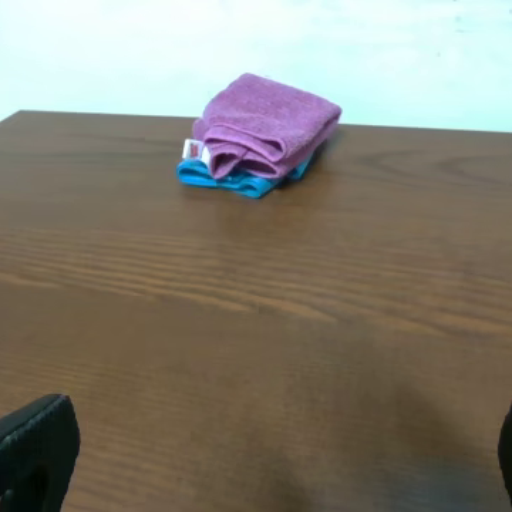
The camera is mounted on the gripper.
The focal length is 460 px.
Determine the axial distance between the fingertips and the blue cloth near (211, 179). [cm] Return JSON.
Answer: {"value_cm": 39.1}
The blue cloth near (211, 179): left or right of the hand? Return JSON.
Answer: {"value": "left"}
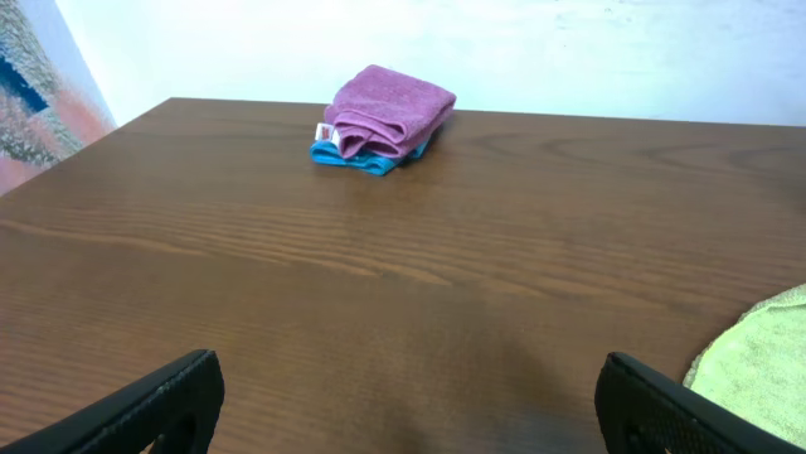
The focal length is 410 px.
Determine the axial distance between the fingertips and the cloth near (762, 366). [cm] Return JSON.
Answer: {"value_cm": 12.4}
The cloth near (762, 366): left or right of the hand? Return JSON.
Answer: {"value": "right"}
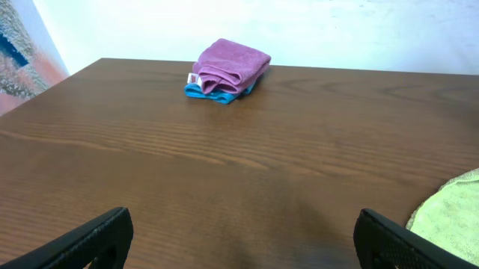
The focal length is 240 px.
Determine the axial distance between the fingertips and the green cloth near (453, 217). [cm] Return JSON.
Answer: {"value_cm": 12.4}
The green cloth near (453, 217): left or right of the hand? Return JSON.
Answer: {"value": "right"}
